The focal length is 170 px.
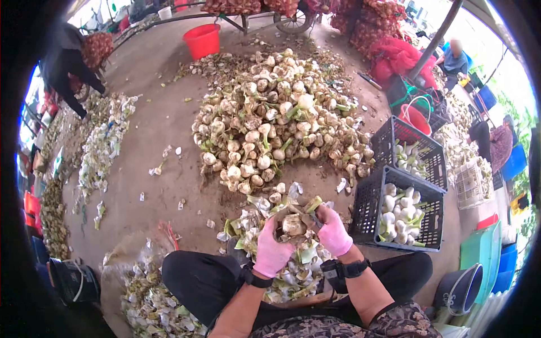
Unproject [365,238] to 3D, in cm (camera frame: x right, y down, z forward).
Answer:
(32.4, 27.5, 56.4)

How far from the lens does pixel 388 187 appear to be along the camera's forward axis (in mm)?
625

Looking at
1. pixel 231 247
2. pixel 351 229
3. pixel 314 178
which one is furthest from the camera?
pixel 314 178

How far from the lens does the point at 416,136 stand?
2.384ft

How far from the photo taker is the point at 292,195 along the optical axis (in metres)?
0.740

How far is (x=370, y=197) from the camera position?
65.1 centimetres

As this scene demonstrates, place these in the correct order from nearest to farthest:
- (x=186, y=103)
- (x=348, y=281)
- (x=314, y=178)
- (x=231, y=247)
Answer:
(x=348, y=281) < (x=231, y=247) < (x=314, y=178) < (x=186, y=103)

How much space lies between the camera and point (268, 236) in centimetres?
32.8

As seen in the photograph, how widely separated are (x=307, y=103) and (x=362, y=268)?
0.610m

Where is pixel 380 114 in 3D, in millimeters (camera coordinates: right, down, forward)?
(684, -352, 999)

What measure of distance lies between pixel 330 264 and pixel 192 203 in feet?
2.096

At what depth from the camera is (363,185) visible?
2.404 feet

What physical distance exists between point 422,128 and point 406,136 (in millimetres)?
246

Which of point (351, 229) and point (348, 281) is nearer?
point (348, 281)

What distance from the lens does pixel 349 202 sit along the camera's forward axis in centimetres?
75.4

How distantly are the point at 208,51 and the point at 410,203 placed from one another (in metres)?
1.601

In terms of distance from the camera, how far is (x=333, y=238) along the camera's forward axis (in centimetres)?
30.5

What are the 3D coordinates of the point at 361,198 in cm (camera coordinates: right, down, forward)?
(36.7, 14.3, 72.0)

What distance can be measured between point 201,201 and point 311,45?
154.6 cm

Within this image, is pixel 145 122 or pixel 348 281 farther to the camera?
pixel 145 122

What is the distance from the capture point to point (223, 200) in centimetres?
71.9

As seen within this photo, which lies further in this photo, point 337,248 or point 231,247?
point 231,247

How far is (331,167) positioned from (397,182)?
33.8 centimetres
